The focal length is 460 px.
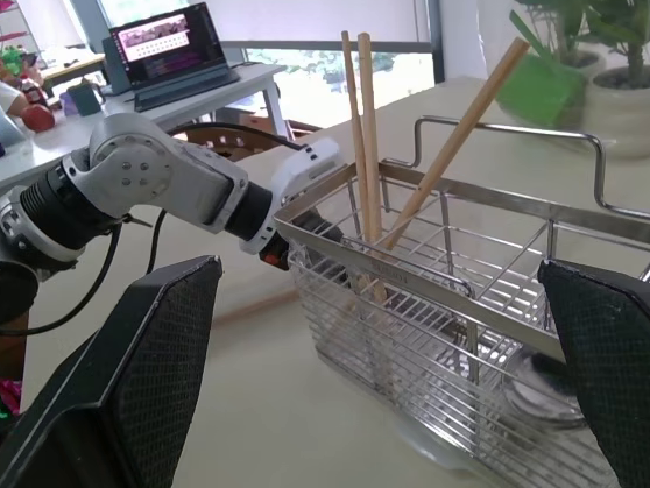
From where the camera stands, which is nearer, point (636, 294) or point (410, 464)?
point (636, 294)

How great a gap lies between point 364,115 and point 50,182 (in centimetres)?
21.9

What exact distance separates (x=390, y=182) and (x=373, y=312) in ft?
0.287

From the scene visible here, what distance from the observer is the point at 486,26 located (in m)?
0.598

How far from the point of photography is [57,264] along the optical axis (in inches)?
12.90

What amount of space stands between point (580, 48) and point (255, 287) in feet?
1.477

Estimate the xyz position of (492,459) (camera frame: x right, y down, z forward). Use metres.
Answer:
(0.096, 0.124, 0.264)

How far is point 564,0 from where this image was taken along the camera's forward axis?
19.64 inches

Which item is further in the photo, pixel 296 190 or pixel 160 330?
pixel 296 190

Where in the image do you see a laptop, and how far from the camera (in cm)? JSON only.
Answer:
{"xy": [172, 42], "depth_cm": 164.0}

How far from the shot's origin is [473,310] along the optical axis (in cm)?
19.4

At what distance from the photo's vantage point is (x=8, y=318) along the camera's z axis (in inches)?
12.27

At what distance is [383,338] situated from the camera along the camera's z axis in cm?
28.5

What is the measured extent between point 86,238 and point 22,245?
0.133ft

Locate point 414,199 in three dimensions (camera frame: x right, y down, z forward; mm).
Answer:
(50, -25, 261)

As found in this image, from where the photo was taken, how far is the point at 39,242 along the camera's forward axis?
0.310 meters

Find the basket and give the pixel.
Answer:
[532, 400]

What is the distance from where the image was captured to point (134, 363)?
0.202ft
